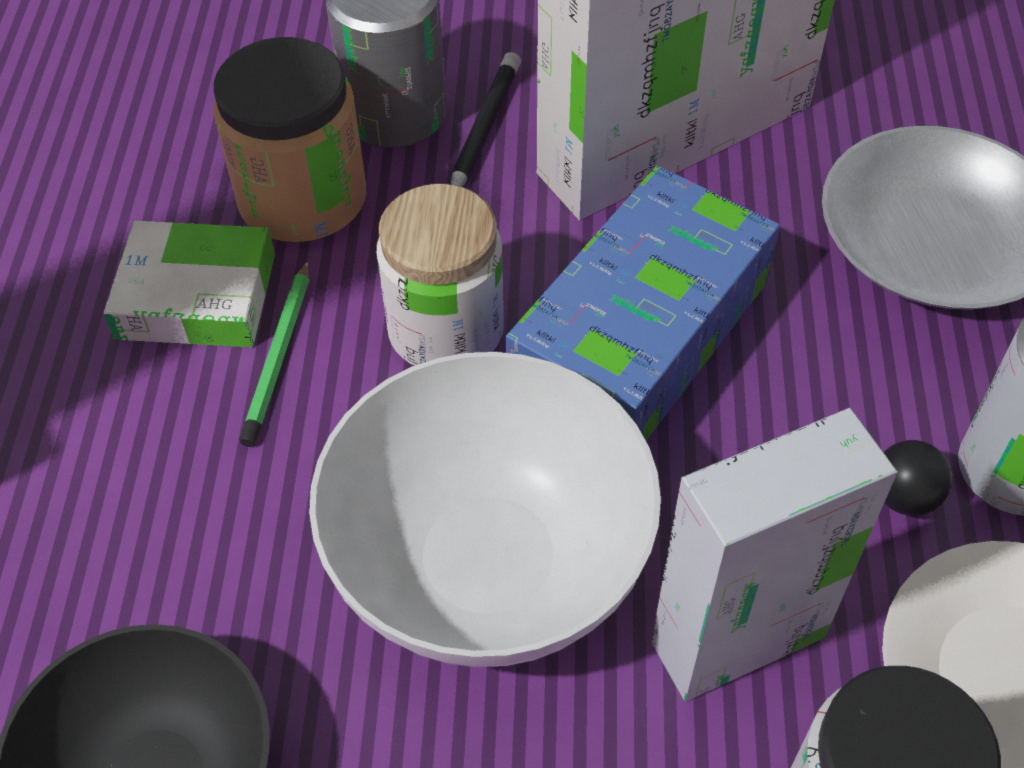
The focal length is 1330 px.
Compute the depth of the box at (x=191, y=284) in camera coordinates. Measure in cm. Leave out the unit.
82.9
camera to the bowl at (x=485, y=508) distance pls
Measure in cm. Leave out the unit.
76.2
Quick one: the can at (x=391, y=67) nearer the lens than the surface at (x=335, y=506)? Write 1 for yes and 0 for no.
0
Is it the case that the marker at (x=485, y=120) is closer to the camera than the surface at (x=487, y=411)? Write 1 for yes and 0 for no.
0
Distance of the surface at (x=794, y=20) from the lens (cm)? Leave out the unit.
86.7
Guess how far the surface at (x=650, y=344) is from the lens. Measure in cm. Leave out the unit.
76.2
